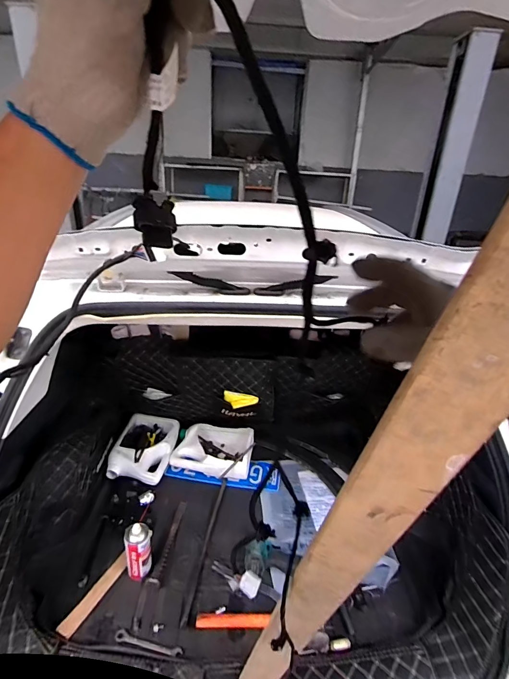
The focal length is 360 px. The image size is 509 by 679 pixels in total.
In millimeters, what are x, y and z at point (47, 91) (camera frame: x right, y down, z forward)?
(-118, -141, 205)

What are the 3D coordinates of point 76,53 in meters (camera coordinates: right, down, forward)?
(-0.095, -0.153, 0.192)

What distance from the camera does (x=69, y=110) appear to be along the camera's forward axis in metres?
0.210

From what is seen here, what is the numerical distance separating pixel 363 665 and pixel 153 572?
1.890 feet

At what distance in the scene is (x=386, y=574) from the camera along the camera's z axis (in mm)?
1019

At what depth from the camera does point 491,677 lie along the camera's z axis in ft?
2.549

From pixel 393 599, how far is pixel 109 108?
3.959 feet

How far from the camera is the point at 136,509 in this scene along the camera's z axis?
3.721 feet

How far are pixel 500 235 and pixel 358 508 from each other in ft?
0.833

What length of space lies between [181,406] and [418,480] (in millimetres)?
1189

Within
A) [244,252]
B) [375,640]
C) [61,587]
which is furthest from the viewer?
[61,587]

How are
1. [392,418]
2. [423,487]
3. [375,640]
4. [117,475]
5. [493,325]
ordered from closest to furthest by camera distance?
1. [493,325]
2. [392,418]
3. [423,487]
4. [375,640]
5. [117,475]

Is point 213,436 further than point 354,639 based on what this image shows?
Yes

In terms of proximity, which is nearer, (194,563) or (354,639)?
(354,639)

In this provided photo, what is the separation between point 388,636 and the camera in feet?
2.921

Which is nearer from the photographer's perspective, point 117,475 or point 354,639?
point 354,639

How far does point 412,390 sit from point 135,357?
1153 millimetres

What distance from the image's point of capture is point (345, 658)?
83.0cm

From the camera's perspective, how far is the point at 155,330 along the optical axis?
130.3 cm

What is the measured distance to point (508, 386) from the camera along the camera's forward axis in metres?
0.219

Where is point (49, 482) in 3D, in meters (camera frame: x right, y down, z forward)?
(-0.606, 0.422, 1.061)

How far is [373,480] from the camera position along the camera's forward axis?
292 mm

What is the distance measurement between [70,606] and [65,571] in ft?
0.306
